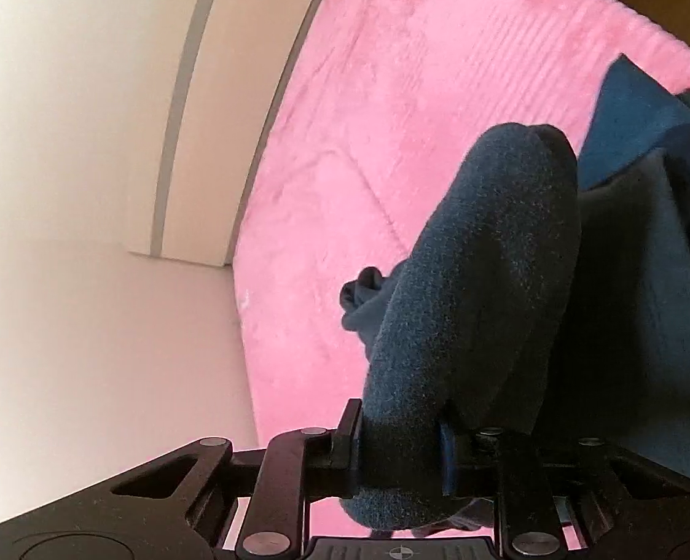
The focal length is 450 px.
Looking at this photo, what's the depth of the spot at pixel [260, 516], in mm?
Around 65 mm
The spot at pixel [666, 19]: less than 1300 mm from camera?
Yes
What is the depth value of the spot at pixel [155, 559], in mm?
Around 51 mm
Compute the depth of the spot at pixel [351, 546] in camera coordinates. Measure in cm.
Around 5.8 cm
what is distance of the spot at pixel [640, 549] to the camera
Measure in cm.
Around 4.6 cm
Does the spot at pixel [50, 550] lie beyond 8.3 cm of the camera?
No
